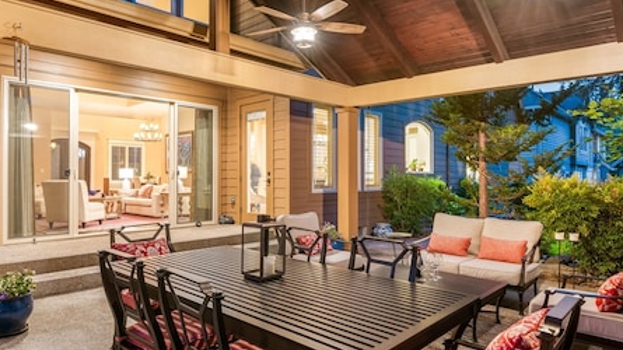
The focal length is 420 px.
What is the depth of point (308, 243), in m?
5.31
